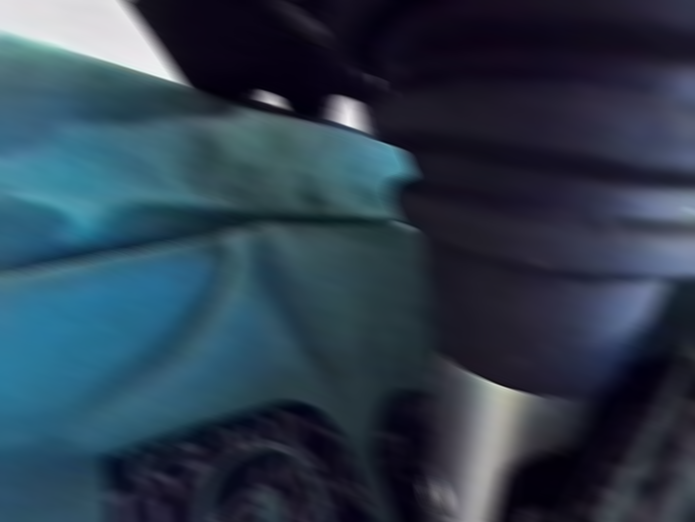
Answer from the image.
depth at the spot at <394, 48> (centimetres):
6.7
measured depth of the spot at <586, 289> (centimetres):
6.2
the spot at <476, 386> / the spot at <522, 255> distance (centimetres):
2.9
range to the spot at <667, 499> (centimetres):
8.1
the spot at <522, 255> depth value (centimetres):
6.0
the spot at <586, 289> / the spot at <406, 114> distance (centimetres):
4.6
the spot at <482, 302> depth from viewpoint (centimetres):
6.7
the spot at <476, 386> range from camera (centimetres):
7.1
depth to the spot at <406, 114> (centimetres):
6.9
